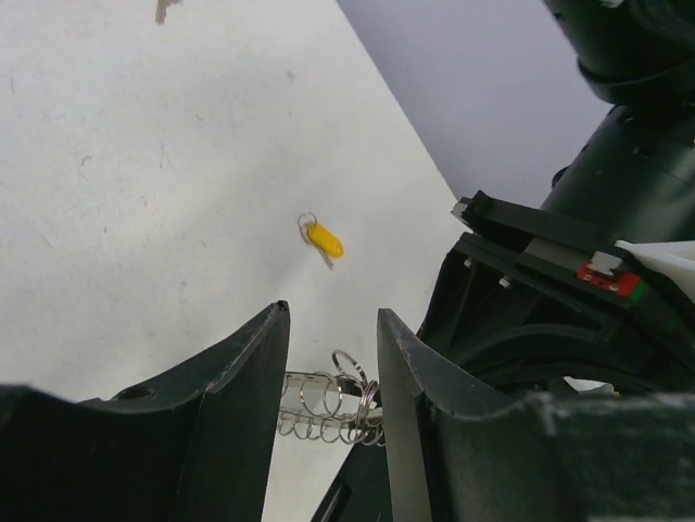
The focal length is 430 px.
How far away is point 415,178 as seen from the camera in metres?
0.590

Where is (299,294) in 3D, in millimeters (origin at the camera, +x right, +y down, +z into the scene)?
(-42, 26, 393)

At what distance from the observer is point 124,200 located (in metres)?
0.305

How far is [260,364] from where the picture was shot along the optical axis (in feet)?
0.344

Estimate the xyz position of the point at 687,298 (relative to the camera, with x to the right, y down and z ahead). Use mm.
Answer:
(109, 10, 134)

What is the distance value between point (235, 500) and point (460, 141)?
0.655 metres

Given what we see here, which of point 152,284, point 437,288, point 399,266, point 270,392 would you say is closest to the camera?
point 270,392

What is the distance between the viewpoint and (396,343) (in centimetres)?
10.6

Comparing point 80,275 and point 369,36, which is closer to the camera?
point 80,275

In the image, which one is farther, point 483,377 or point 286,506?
point 286,506

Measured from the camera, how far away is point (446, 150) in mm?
679

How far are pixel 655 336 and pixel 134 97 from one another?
0.367 meters

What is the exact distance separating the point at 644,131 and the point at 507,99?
48.5cm

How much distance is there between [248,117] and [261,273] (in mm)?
155

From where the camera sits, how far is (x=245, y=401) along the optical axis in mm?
92

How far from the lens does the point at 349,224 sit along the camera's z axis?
0.469m

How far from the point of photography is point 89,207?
0.945ft

